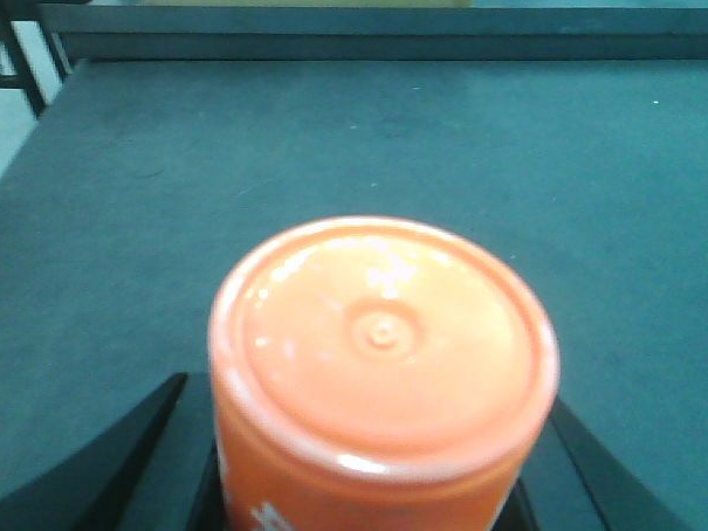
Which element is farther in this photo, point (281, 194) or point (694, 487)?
point (281, 194)

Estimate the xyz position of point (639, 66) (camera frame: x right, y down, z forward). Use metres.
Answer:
(0.394, -0.276, 0.801)

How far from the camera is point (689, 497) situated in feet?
1.30

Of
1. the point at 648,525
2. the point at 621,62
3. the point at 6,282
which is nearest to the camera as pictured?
the point at 648,525

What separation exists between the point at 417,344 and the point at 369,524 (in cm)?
2.5

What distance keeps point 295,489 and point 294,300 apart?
0.089ft

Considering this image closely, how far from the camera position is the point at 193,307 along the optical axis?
19.79 inches

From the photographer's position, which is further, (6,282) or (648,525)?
(6,282)

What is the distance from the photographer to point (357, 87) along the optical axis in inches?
30.03

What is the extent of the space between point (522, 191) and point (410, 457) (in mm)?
583

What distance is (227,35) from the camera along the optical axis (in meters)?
0.77

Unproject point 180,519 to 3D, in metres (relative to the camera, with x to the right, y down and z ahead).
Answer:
(-0.024, 0.035, 0.080)

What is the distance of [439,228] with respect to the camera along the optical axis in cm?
54.0

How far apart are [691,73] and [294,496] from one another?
2.946 feet

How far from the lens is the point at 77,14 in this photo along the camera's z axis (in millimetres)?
746

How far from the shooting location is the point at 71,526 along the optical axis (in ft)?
0.22

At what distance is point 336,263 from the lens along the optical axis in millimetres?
96

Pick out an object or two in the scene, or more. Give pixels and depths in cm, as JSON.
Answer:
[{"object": "orange cylindrical container", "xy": [383, 339], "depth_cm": 8.6}]
